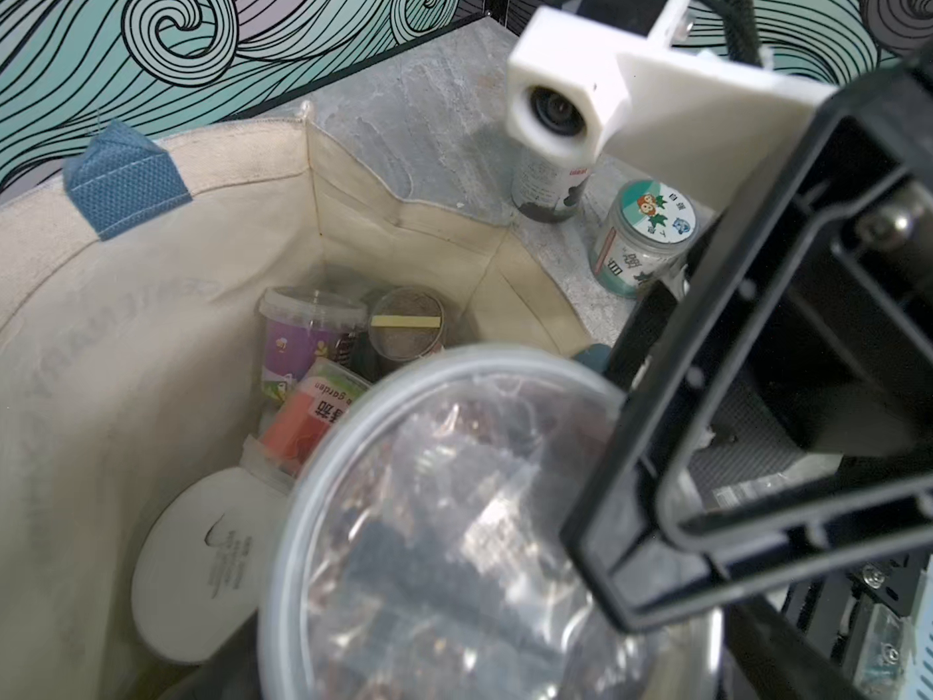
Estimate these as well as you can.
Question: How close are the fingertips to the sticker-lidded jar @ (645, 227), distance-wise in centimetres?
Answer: 37.2

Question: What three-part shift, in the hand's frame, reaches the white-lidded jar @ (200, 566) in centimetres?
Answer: left 16.4, then down 13.0, then forward 9.0

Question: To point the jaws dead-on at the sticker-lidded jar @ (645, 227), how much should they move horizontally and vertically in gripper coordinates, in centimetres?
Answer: right 12.6, then down 3.8

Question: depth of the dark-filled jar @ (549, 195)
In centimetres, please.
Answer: 49.6

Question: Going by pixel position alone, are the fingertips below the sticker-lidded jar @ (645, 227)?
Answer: yes

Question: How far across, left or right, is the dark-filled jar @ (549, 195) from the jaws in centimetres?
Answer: right 4.1

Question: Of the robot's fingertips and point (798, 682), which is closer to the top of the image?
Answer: the robot's fingertips

